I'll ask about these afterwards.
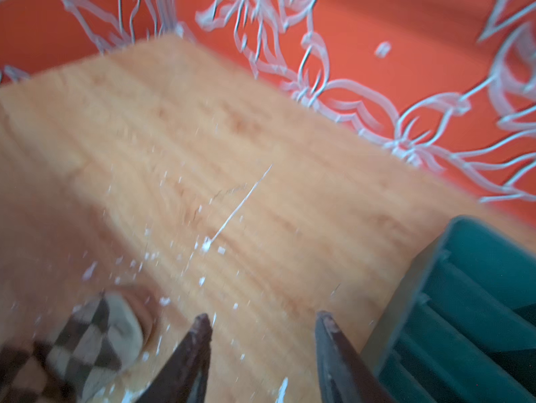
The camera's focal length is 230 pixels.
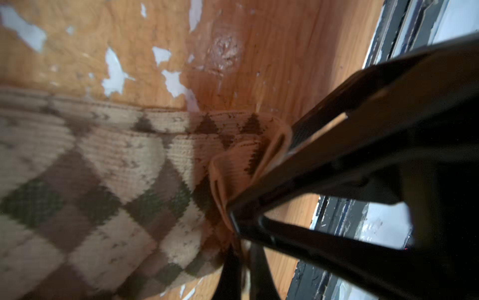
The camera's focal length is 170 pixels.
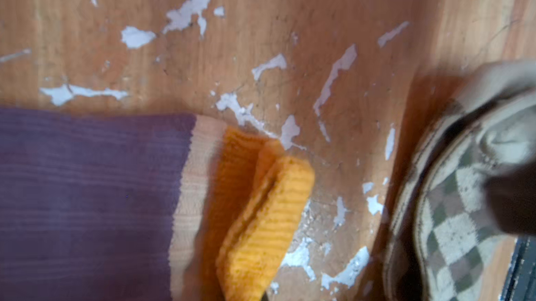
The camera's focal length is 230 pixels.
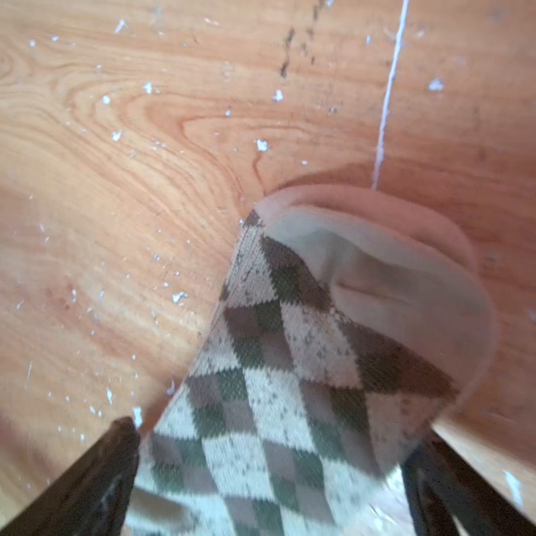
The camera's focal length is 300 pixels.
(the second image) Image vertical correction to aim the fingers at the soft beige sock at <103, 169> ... Up
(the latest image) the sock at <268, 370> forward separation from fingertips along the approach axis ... 0.8 inches
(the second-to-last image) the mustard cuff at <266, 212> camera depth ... 2.7 inches
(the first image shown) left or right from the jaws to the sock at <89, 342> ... Left
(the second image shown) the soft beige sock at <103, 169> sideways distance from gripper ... Left: 2.2 inches
